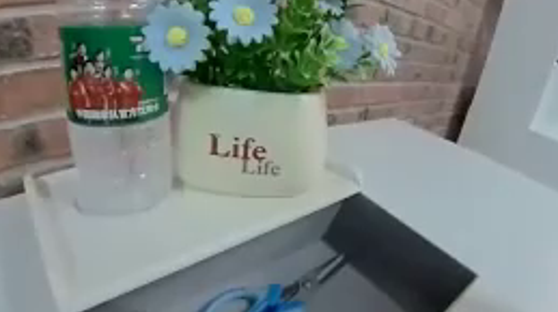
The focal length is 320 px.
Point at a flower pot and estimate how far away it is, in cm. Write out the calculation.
Pixel: (250, 138)
Endpoints: (244, 197), (254, 90)
Size in pixels = sqrt((254 - 244)^2 + (197 - 90)^2) = 107 px
True size ≈ 7.6 cm
Distance from the camera = focal length * true size / size in pixels = 320 * 7.6 / 107 = 22.7 cm
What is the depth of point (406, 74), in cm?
83.6
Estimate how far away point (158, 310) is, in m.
0.201
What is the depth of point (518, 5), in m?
0.939
